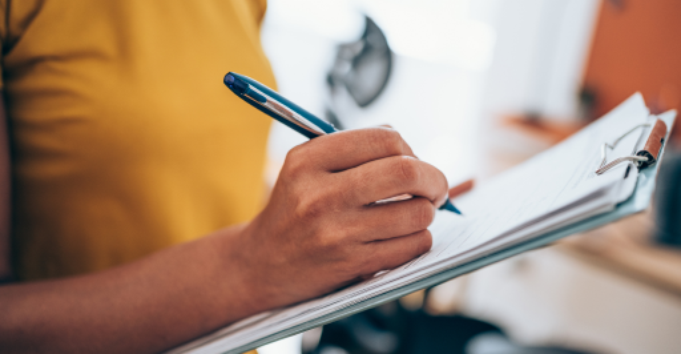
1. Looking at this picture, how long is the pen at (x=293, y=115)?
5.3 inches
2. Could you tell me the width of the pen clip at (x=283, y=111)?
0.2 inches
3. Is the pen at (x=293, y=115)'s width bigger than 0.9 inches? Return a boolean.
False
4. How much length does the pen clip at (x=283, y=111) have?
1.7 inches
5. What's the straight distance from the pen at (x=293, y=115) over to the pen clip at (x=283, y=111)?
0.2 inches
